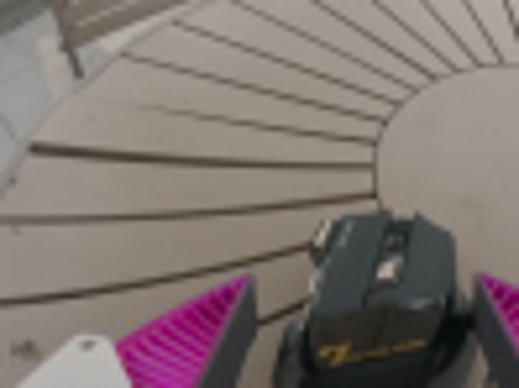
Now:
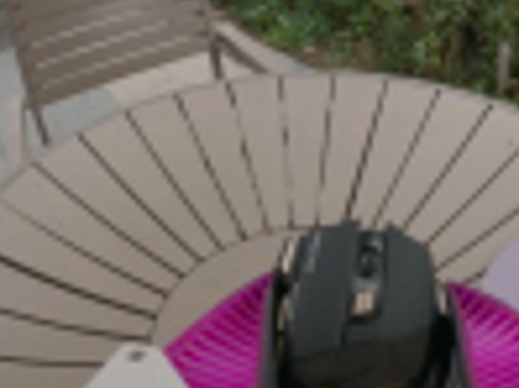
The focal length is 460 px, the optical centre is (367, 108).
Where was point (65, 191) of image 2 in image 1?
[179, 68]
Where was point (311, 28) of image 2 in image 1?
out of view
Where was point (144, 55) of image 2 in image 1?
out of view
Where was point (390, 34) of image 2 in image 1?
out of view
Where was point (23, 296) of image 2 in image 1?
[151, 186]
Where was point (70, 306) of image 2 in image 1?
[236, 180]
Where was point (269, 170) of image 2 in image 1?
[423, 25]
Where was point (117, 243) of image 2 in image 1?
[279, 103]
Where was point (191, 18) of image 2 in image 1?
out of view
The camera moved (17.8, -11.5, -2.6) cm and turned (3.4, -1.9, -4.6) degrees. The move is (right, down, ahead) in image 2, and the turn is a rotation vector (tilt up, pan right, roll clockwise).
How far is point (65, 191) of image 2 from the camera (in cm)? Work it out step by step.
Match in image 1: (179, 68)
Lens distortion: too large to triangulate
Depth: about 41.6 cm
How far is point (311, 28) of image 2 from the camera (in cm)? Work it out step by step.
Match in image 1: out of view, so can't triangulate
Depth: about 233.5 cm
